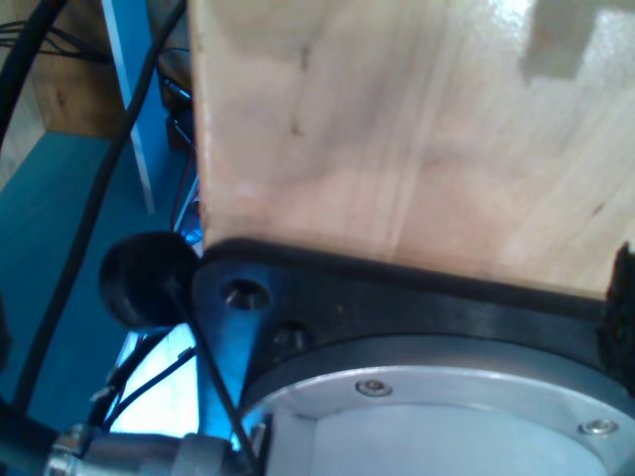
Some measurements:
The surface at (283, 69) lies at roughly 0.097 m from the camera.
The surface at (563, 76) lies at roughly 0.092 m from the camera.
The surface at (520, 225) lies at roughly 0.113 m from the camera.
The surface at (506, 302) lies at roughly 0.123 m from the camera.
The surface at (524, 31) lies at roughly 0.088 m from the camera.
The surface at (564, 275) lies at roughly 0.121 m from the camera.
